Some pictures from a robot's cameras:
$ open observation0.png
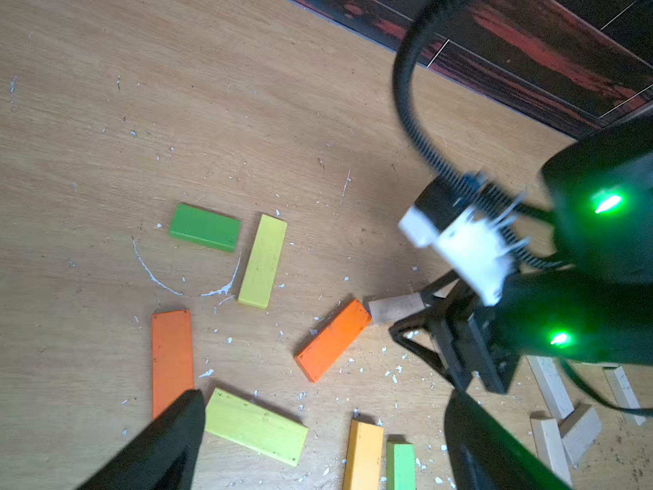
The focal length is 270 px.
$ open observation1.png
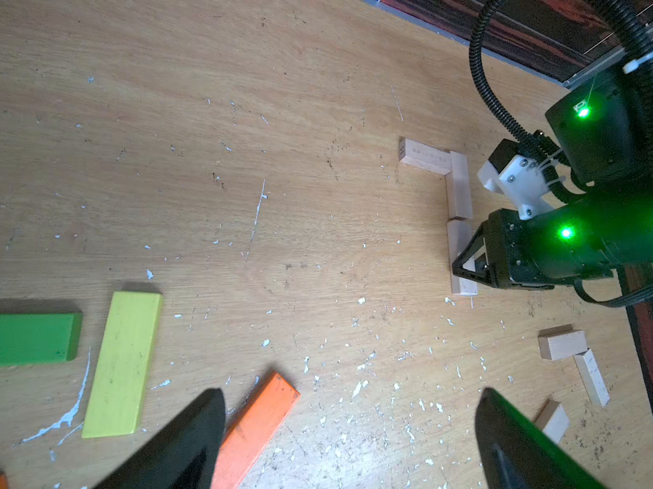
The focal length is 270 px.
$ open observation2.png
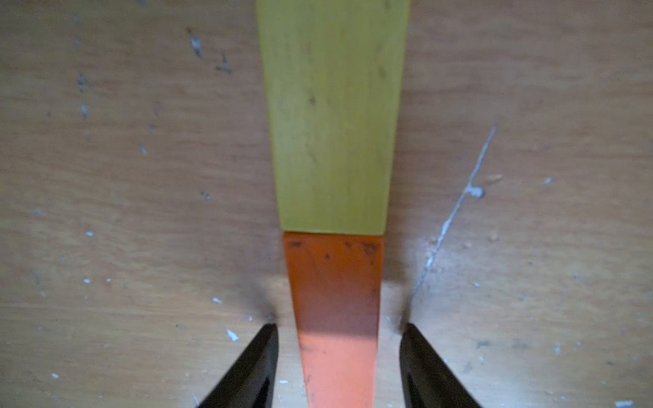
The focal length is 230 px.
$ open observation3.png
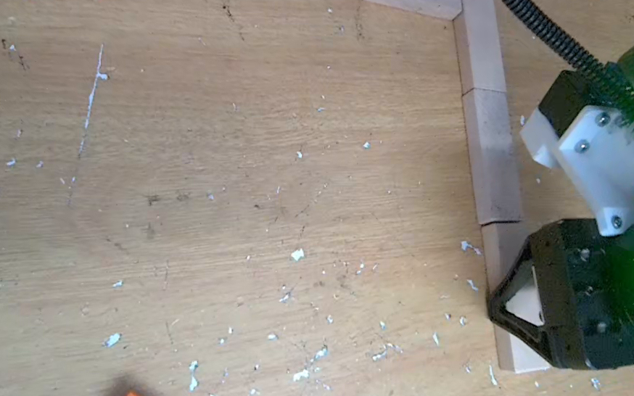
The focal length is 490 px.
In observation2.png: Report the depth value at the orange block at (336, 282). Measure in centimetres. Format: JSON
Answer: {"result_cm": 7.3}
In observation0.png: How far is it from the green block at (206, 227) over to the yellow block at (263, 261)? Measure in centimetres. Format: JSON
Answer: {"result_cm": 6.3}
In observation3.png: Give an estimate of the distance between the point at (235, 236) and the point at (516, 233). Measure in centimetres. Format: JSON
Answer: {"result_cm": 18.8}
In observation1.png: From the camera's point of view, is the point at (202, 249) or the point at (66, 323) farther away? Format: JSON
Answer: {"result": "point at (202, 249)"}
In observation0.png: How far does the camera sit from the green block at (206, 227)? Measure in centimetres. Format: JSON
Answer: {"result_cm": 26.3}
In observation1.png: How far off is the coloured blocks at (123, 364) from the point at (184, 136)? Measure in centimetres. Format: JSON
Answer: {"result_cm": 18.2}
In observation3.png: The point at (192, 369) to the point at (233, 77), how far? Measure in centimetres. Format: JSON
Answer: {"result_cm": 15.5}
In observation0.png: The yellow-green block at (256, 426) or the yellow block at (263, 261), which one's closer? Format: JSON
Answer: {"result": "yellow-green block"}
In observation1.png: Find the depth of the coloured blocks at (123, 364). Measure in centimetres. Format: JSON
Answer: {"result_cm": 20.1}
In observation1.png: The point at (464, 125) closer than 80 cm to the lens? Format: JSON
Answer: {"result": true}
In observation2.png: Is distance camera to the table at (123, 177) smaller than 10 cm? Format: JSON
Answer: {"result": true}
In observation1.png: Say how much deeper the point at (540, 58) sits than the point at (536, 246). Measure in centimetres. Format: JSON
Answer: {"result_cm": 30.9}
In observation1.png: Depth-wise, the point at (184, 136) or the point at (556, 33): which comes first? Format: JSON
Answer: {"result": "point at (184, 136)"}
